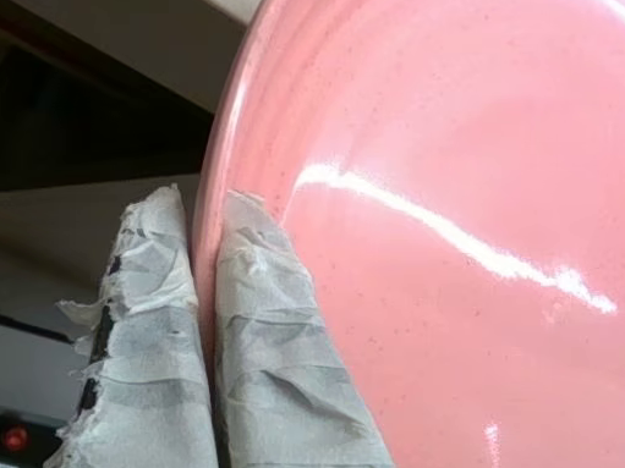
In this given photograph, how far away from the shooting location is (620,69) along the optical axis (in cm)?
19.1

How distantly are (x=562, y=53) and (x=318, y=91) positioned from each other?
0.060 meters

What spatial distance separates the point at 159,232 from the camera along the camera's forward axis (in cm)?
11.2

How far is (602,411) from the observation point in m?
0.187

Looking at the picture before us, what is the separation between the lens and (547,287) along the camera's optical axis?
182 millimetres

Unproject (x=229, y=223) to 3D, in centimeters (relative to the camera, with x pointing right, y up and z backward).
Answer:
(-1.3, 0.2, -11.8)

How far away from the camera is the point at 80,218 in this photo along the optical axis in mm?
578

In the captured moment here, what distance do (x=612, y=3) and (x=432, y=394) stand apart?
9.3cm

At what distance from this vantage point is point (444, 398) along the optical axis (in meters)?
0.167

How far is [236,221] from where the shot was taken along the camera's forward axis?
0.118 meters

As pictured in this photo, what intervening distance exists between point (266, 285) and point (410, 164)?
68mm

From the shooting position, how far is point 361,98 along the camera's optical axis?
6.26 inches

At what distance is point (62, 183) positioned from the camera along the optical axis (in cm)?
50.2

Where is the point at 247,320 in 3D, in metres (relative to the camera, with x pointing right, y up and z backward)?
(-0.008, -0.011, -0.100)

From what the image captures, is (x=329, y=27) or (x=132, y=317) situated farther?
(x=329, y=27)

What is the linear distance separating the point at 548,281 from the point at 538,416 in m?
0.028

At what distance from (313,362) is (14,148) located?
0.837 meters

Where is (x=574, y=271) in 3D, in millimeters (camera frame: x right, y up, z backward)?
(54, -8, -185)

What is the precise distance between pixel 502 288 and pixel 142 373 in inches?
4.11
